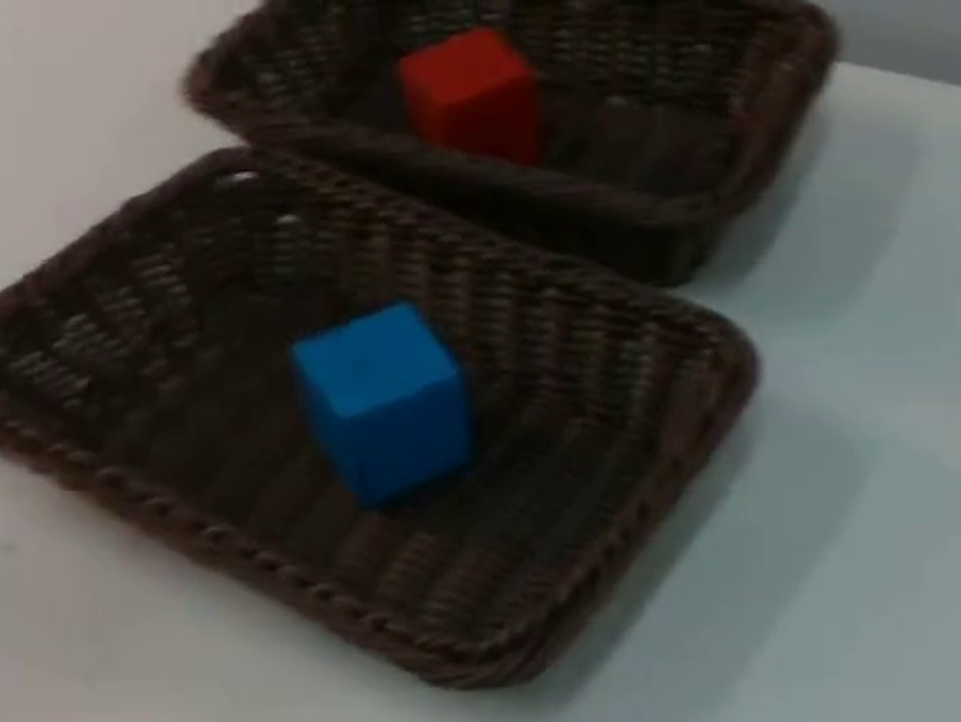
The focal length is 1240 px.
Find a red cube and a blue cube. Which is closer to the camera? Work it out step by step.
Red cube: at (469, 86), depth ≈ 59.4 cm
Blue cube: at (383, 383), depth ≈ 46.8 cm
Depths: 46.8 < 59.4
Answer: blue cube
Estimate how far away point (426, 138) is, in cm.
63.0
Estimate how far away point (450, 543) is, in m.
0.48
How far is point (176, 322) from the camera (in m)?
0.56
